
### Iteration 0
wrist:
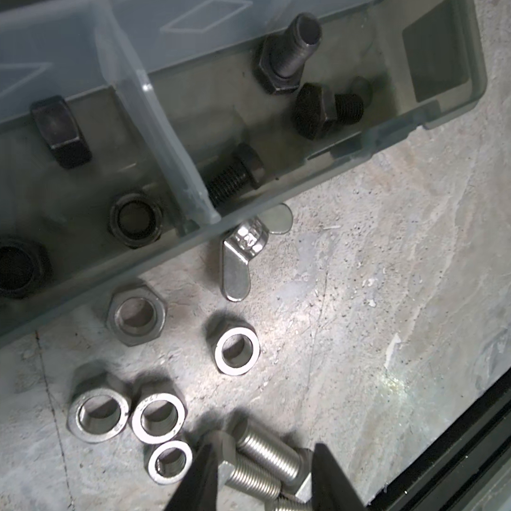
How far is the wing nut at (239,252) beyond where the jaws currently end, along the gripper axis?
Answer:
76mm
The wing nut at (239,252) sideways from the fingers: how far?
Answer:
left by 10mm
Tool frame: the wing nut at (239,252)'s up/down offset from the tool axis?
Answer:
up by 31mm

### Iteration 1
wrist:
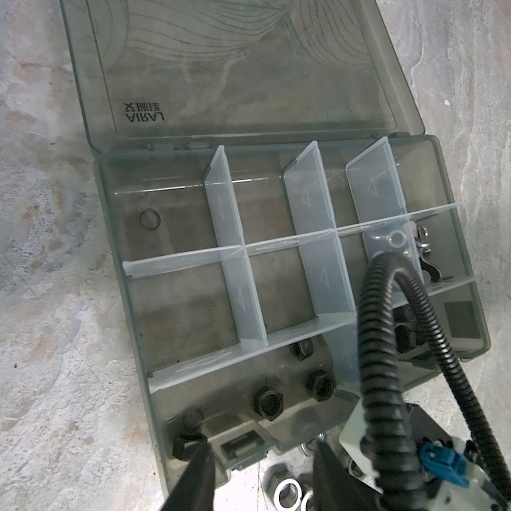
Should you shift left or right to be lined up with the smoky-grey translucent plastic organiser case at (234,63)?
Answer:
left
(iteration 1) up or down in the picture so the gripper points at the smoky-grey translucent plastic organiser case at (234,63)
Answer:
up
